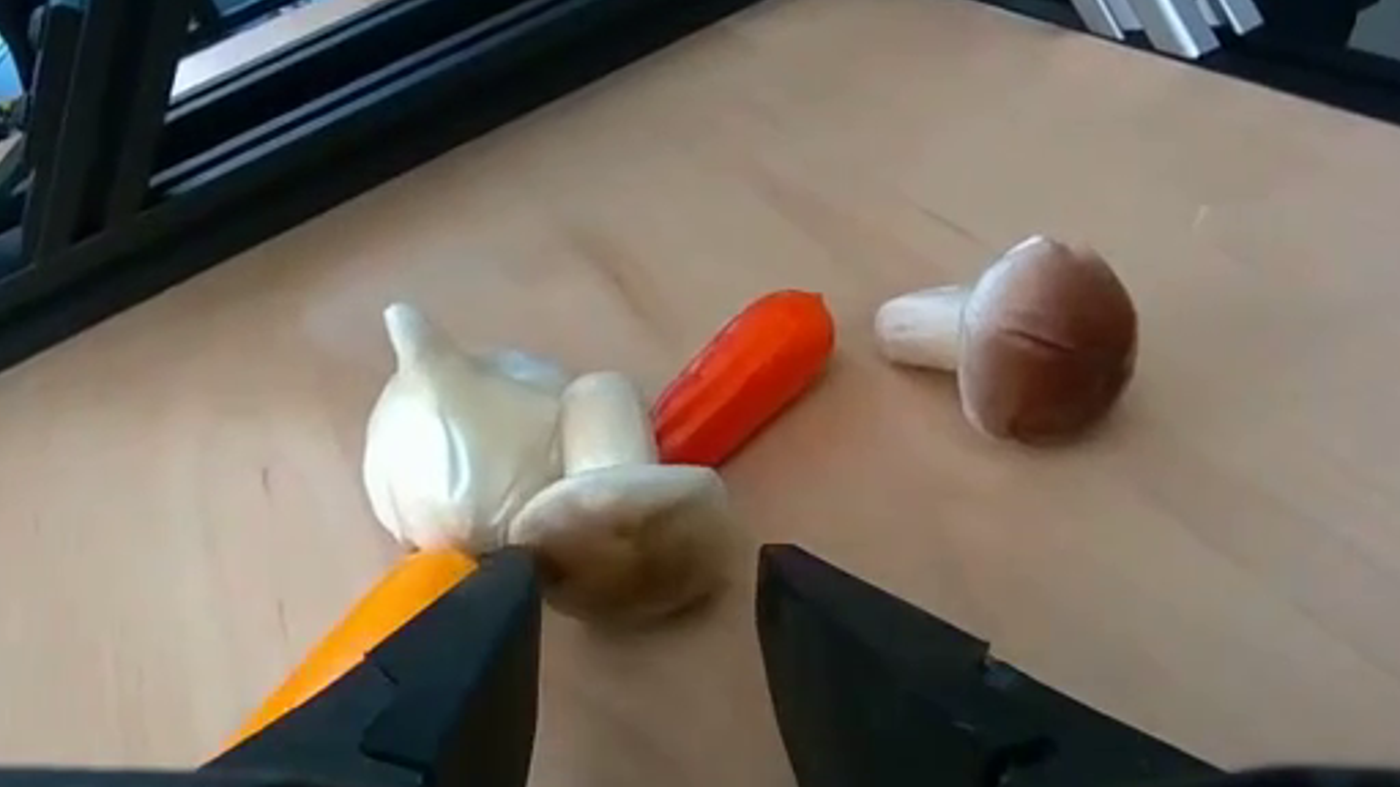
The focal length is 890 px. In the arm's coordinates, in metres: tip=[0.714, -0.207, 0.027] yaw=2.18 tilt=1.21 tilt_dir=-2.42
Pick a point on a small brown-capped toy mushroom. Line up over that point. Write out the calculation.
Small brown-capped toy mushroom: at (1034, 334)
Going straight down, the gripper lands at: (658, 600)
Gap right in the image: about 0.052 m
Gap up in the image: about 0.024 m
Image right, in the arm's axes = (cos(yaw), sin(yaw)) = (cos(2.18), sin(2.18)) = (-0.572, 0.820)
Image up, in the arm's axes = (-sin(yaw), cos(yaw)) = (-0.820, -0.572)
Move = gap right * image right + gap up * image up = 0.052 * (-0.572, 0.820) + 0.024 * (-0.820, -0.572) = (-0.049, 0.029) m
Goal = tip + move = (0.714, -0.207) + (-0.049, 0.029) = (0.665, -0.178) m
Length of the move = sqrt((-0.049)^2 + 0.029^2) = 0.057 m
Already lined up (within 0.02 m)? 0.057 >= 0.02, so no
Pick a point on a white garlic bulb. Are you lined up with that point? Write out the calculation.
White garlic bulb: at (463, 457)
Going straight down, the gripper lands at: (658, 600)
Gap right in the image: about -0.025 m
Gap up in the image: about 0.022 m
Image right, in the arm's axes = (cos(yaw), sin(yaw)) = (cos(2.18), sin(2.18)) = (-0.572, 0.820)
Image up, in the arm's axes = (-sin(yaw), cos(yaw)) = (-0.820, -0.572)
Move = gap right * image right + gap up * image up = -0.025 * (-0.572, 0.820) + 0.022 * (-0.820, -0.572) = (-0.004, -0.033) m
Goal = tip + move = (0.714, -0.207) + (-0.004, -0.033) = (0.710, -0.240) m
Length of the move = sqrt((-0.004)^2 + (-0.033)^2) = 0.033 m
Lined up (within 0.02 m)? 0.033 >= 0.02, so no
